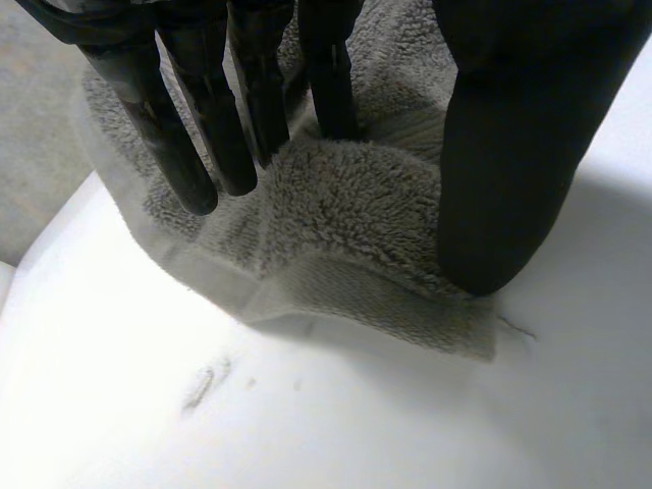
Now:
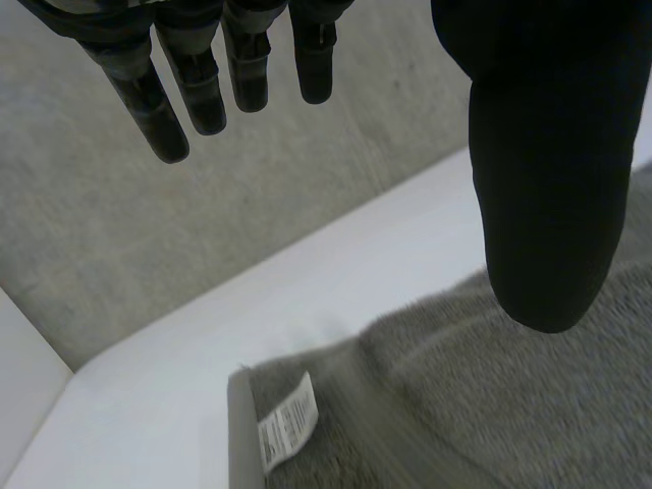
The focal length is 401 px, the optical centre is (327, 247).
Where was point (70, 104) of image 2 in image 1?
out of view
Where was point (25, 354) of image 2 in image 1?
out of view
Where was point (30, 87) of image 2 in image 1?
out of view
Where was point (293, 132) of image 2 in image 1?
out of view
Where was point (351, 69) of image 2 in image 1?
out of view
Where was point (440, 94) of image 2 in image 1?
out of view
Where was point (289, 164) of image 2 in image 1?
out of view
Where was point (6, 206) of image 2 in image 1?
out of view
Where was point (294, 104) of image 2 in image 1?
out of view
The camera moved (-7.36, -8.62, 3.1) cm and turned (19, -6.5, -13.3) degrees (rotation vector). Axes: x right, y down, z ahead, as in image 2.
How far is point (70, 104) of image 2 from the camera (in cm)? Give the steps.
Same point in image 1: out of view, so can't triangulate
Depth by eye ~ 52.4 cm
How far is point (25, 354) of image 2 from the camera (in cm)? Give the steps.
Same point in image 1: out of view, so can't triangulate
Depth by eye ~ 52.0 cm
